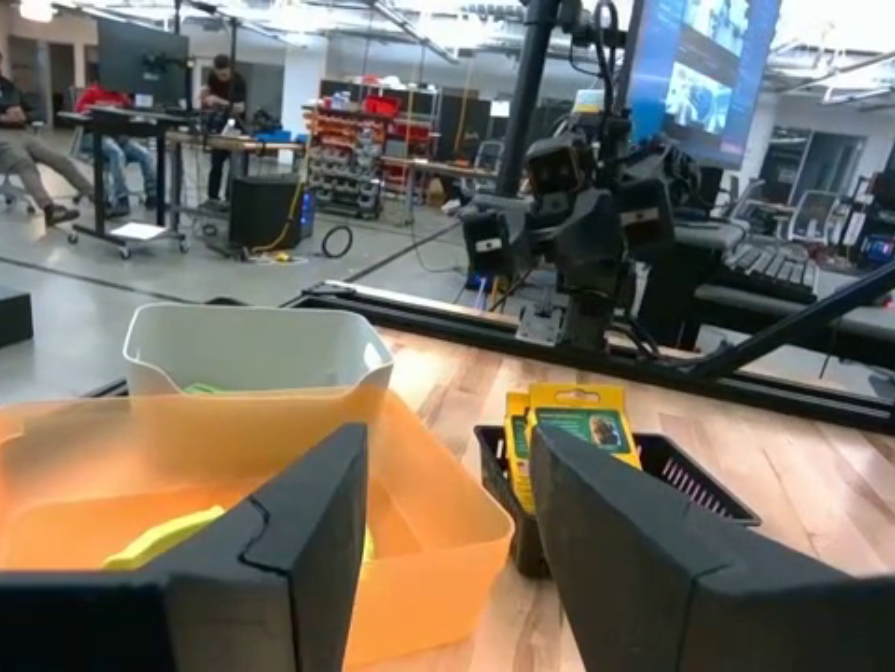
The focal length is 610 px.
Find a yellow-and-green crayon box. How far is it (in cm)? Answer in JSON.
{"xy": [582, 409], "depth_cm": 41.3}
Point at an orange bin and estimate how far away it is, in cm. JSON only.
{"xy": [94, 467], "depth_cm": 37.9}
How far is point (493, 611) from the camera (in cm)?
34.9
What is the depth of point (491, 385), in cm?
65.3
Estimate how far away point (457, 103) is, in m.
4.012
